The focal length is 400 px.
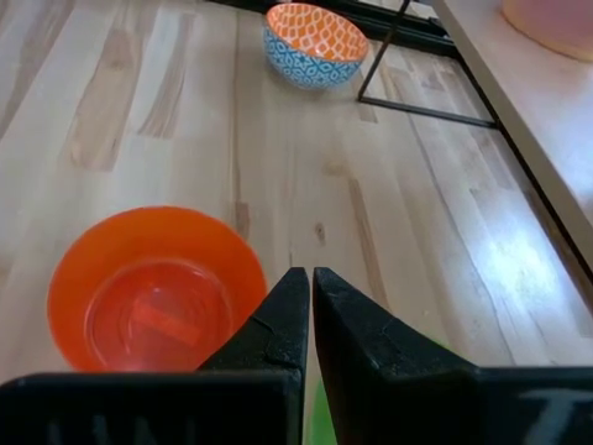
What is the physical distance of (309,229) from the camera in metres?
0.334

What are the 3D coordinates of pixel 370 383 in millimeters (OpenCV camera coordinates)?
(12, 26, 65)

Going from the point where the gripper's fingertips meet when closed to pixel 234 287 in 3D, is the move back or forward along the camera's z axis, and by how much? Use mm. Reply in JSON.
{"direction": "forward", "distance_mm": 158}

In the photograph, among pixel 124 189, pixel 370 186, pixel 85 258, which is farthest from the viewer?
pixel 370 186

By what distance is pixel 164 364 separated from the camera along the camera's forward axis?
0.235 m

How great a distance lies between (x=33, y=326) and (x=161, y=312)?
0.072 m

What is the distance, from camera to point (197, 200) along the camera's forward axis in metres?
0.321

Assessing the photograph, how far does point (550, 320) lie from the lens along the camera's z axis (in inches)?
13.52

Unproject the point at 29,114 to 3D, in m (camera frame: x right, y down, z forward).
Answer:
(-0.226, -0.091, 0.328)

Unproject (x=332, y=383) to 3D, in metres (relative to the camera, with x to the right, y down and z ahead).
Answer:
(0.008, 0.034, 0.086)

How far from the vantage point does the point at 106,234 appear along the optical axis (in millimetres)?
240

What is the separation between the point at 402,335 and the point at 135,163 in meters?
0.306

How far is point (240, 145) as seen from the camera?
37.6 cm

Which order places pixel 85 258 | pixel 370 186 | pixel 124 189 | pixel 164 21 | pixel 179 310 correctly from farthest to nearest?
pixel 164 21 > pixel 370 186 > pixel 124 189 > pixel 179 310 > pixel 85 258

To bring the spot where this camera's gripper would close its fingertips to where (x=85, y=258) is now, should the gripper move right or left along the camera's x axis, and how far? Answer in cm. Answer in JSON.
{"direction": "left", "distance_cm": 13.0}

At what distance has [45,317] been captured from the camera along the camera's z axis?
0.769 ft

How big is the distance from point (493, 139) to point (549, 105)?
26.9 cm

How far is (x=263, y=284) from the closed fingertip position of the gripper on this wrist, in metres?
0.138

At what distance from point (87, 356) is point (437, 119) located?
45.3 cm

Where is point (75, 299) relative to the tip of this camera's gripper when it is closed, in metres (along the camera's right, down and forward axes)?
(-0.134, 0.027, 0.119)

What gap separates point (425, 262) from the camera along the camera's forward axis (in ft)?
1.137

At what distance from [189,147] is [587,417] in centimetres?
35.1

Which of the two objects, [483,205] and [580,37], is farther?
[483,205]

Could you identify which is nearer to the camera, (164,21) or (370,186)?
(370,186)

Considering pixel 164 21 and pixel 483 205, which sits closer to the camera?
pixel 483 205

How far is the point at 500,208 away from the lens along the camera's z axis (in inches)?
16.65

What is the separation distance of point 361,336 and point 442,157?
1.380 ft
